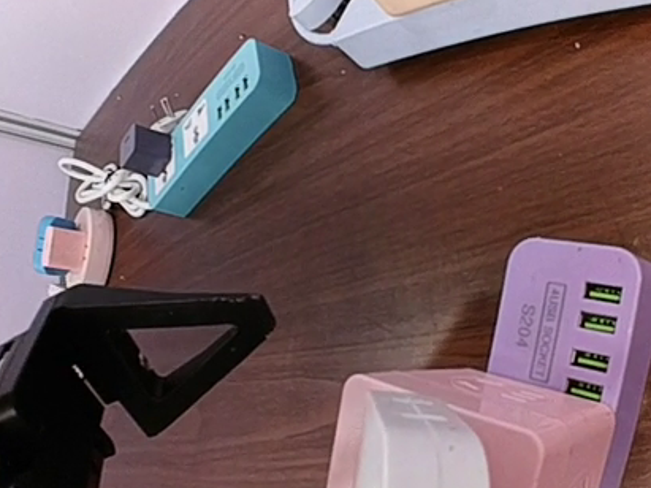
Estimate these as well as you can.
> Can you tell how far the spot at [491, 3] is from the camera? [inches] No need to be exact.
8
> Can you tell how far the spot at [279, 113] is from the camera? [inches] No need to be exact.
14
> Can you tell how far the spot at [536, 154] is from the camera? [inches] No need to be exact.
8
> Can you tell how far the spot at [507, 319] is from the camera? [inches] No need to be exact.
7
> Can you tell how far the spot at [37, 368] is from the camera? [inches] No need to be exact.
6
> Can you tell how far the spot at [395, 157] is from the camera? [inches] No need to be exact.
11
